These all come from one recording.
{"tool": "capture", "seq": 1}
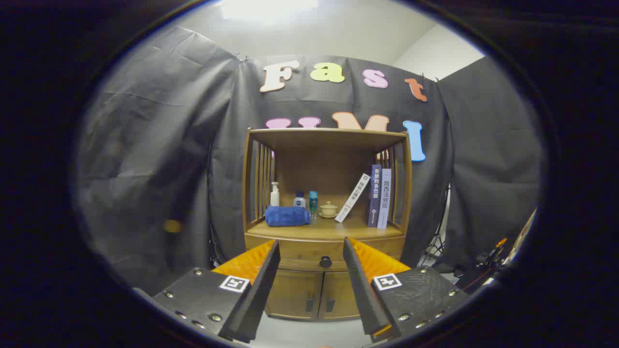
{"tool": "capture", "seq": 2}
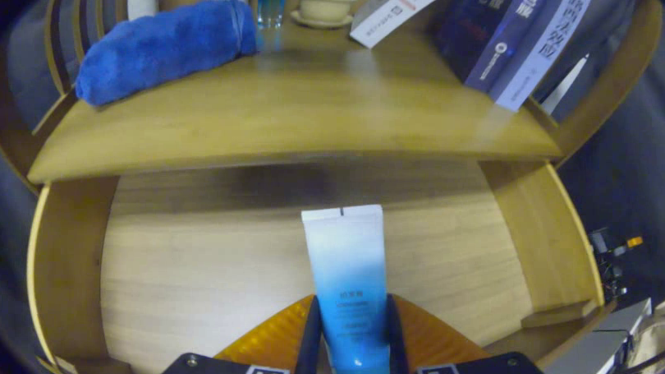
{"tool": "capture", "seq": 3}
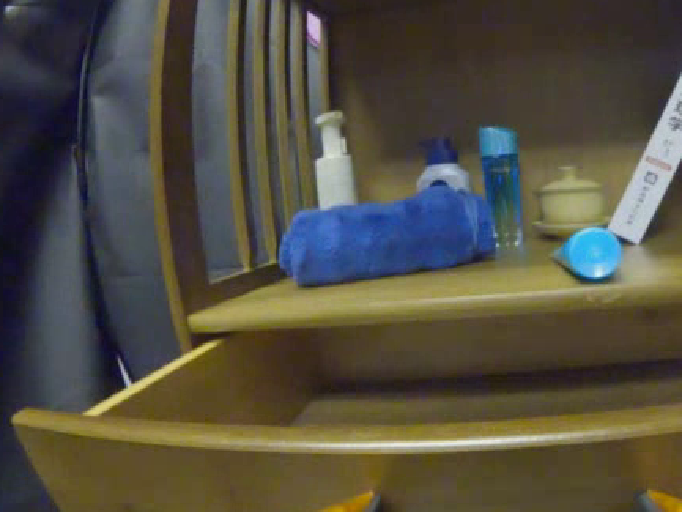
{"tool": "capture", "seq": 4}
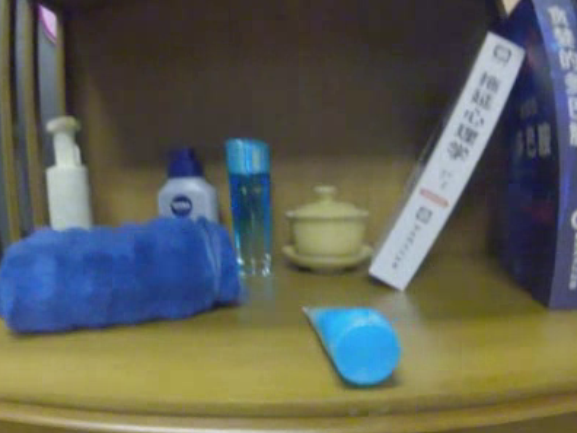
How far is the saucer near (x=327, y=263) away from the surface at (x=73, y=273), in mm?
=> 227 mm
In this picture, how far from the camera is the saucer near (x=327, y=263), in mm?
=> 425 mm
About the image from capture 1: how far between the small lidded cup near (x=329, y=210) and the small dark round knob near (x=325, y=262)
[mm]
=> 331 mm
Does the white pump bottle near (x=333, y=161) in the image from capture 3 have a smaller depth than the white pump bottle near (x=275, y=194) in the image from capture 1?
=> yes
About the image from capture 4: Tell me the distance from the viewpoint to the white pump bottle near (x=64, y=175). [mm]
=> 429 mm
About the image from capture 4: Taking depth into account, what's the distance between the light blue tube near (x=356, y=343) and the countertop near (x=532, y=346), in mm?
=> 120 mm
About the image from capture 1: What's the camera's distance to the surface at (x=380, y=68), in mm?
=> 865 mm
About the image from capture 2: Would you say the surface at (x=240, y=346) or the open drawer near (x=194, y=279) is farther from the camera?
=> the open drawer near (x=194, y=279)
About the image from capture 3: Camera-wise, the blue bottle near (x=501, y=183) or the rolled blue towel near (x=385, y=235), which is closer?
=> the rolled blue towel
